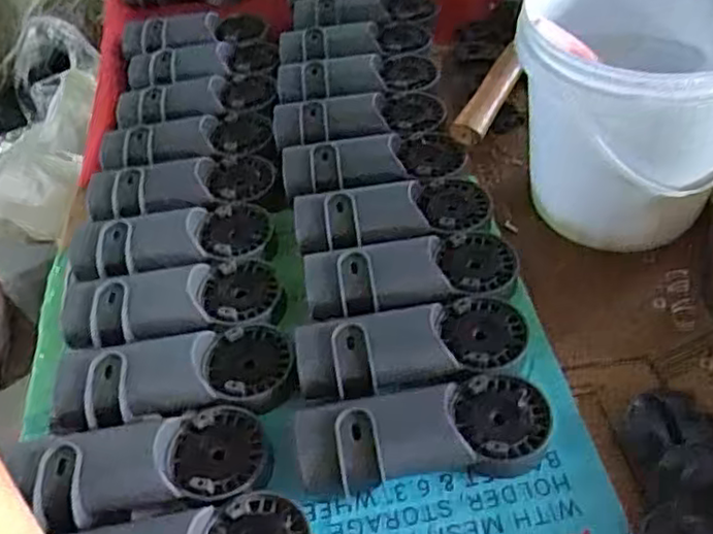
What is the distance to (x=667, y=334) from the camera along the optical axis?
0.505 m

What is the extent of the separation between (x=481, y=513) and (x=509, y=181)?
313 millimetres

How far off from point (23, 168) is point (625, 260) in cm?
100.6

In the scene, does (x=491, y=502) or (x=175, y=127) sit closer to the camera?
(x=491, y=502)

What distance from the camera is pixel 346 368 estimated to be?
0.477m

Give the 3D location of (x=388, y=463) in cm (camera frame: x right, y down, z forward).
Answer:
(2.0, 12.2, 43.2)

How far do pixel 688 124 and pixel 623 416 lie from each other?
7.70 inches

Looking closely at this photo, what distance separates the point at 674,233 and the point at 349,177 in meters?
0.275

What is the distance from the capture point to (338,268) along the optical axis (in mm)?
536

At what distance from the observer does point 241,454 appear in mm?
462

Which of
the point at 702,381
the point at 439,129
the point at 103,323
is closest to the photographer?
the point at 702,381

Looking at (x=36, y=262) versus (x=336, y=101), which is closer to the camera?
(x=336, y=101)

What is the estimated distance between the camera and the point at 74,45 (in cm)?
126.0

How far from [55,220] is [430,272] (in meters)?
0.829

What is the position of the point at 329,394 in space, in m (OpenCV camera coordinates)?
(-0.018, 0.086, 0.472)

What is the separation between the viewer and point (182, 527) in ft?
1.371

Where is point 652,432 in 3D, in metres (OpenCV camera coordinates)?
(0.187, 0.105, 0.436)

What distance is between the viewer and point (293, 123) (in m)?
0.683

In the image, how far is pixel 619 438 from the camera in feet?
1.459

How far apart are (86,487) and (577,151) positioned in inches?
15.55

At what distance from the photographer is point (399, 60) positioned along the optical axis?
2.461 ft

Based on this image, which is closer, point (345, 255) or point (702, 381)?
point (702, 381)

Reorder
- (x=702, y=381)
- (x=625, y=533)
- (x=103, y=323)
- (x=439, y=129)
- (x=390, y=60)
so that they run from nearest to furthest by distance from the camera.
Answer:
(x=625, y=533), (x=702, y=381), (x=103, y=323), (x=439, y=129), (x=390, y=60)
